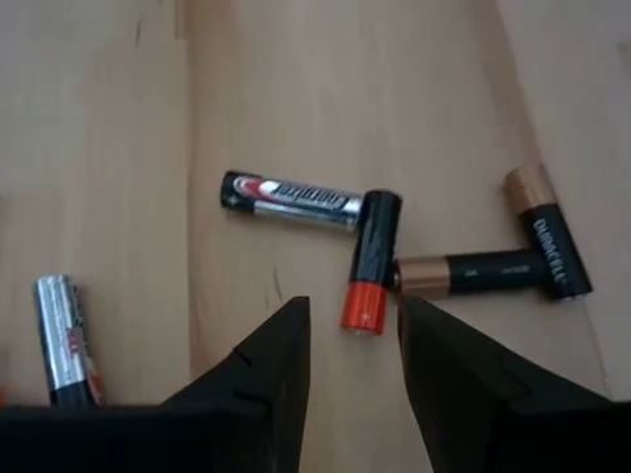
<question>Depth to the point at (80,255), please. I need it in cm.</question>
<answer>Its depth is about 15.4 cm.</answer>
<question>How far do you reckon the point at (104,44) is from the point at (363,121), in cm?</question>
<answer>It's about 11.7 cm.</answer>
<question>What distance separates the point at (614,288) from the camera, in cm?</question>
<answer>Depth: 15.0 cm.</answer>
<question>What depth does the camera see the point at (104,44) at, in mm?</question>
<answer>Roughly 184 mm.</answer>
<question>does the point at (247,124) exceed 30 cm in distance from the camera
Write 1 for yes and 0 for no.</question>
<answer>0</answer>
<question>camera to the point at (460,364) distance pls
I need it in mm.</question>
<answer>Roughly 70 mm.</answer>
